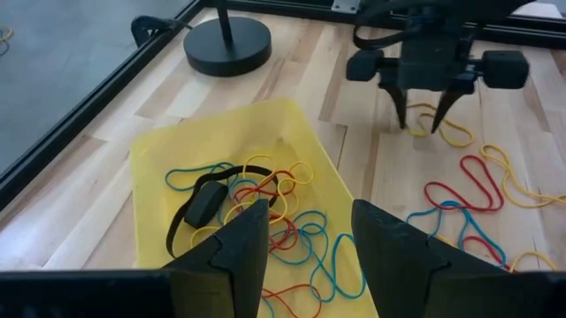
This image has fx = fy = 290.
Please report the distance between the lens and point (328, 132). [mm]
approx. 390 millimetres

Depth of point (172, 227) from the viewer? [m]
approx. 0.295 metres

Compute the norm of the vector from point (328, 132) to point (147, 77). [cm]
approx. 31.8 centimetres

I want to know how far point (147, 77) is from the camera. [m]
approx. 0.475 metres

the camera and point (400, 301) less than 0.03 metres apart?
no

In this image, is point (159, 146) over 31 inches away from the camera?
no

